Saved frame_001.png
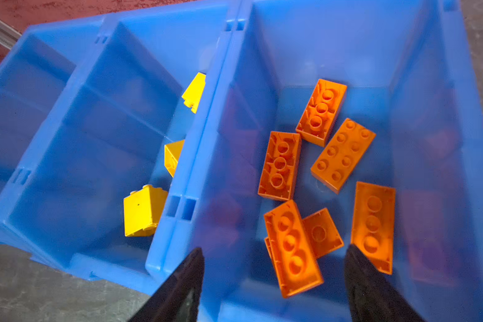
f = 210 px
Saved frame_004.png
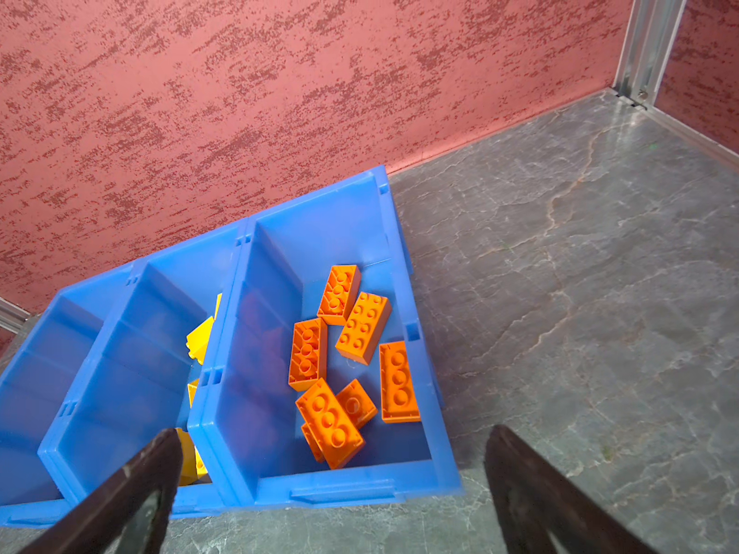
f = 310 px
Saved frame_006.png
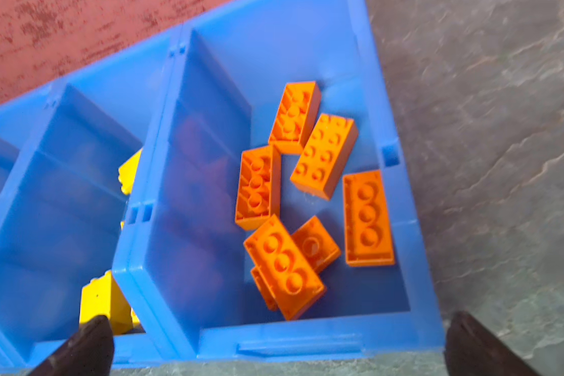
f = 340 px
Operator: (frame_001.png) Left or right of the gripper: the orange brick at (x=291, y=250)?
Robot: Right
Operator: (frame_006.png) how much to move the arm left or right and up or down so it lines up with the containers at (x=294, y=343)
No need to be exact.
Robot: 12 mm to the right, 90 mm down
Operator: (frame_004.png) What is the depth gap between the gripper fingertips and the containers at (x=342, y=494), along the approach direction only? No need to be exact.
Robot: ~61 mm
